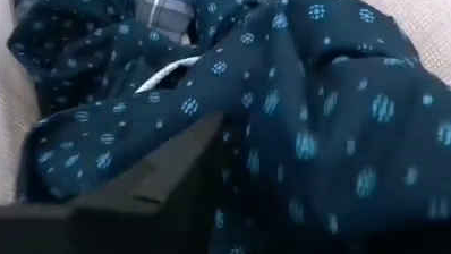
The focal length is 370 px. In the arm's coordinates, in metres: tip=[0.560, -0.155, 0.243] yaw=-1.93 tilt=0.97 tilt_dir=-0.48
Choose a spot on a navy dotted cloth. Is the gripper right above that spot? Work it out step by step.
Navy dotted cloth: pixel (271, 175)
Spot straight below the gripper: (295, 135)
Error right in the picture ≈ -0.010 m
Error up in the picture ≈ -0.017 m
Picture right, in the arm's axes = (cos(yaw), sin(yaw)) = (cos(-1.93), sin(-1.93)) = (-0.352, -0.936)
Picture up, in the arm's axes = (-sin(yaw), cos(yaw)) = (0.936, -0.352)
Move = error right · picture right + error up · picture up = -0.010 · (-0.352, -0.936) + (-0.017) · (0.936, -0.352) = (-0.012, 0.015) m
Target = tip + move = (0.560, -0.155) + (-0.012, 0.015) = (0.548, -0.140) m
Distance to move = √((-0.012)² + 0.015²) = 0.019 m
Lined up (within 0.02 m)? 0.019 < 0.02, so yes
